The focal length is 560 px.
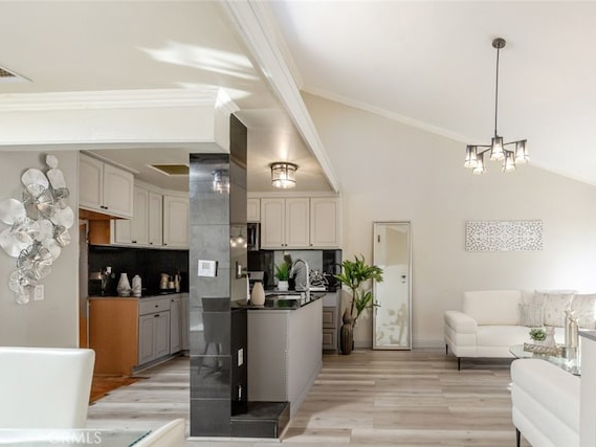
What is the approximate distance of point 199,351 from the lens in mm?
3948

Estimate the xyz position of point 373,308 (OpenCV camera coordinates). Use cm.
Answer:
(110, 124, 813)

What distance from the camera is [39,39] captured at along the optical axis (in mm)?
2491

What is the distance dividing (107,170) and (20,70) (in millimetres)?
2488

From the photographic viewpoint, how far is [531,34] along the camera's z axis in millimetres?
4539

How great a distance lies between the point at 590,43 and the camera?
172 inches

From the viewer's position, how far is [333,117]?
8.33 metres

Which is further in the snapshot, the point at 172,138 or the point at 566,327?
the point at 566,327

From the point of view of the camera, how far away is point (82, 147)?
3.56 metres

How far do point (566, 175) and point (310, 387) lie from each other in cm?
485

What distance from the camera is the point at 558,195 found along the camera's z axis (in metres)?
7.85

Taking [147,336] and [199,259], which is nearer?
[199,259]

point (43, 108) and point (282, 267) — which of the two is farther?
point (282, 267)

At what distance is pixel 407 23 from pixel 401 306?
4.27 metres

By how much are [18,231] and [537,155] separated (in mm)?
6495

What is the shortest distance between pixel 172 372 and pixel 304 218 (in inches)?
116

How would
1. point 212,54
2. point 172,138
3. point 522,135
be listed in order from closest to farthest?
point 212,54
point 172,138
point 522,135

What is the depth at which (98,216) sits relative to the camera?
5.68 metres

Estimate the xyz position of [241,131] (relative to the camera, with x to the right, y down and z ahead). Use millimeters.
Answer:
(-429, -698, 4205)

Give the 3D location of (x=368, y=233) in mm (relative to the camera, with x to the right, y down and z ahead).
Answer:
(1036, 155, 8237)

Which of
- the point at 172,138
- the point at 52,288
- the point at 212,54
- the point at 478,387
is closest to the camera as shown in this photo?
the point at 212,54

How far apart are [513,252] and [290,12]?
15.2 feet

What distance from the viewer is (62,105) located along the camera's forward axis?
135 inches
